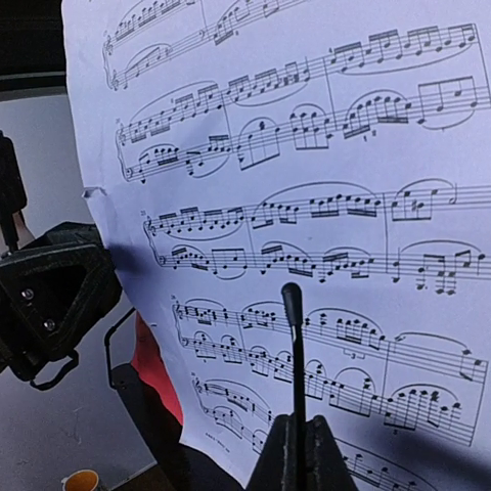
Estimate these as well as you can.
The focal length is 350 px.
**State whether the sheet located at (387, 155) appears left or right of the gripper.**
right

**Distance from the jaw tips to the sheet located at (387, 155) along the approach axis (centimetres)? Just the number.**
3.0

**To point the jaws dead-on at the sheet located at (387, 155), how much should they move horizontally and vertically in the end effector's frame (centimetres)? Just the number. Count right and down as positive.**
[2.3, -7.2]

